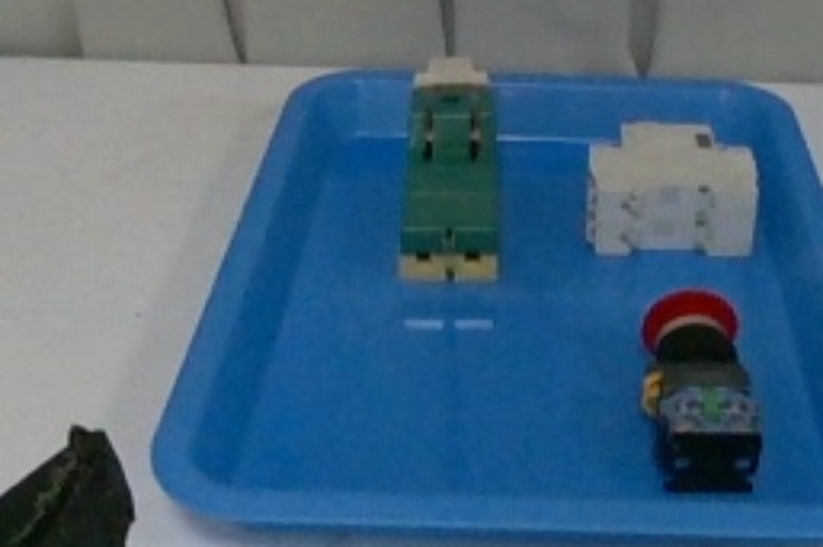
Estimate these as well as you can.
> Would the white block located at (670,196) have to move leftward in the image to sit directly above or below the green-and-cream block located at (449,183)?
Yes
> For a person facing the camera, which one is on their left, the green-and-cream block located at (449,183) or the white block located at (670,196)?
The white block
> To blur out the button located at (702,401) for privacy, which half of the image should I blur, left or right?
Right
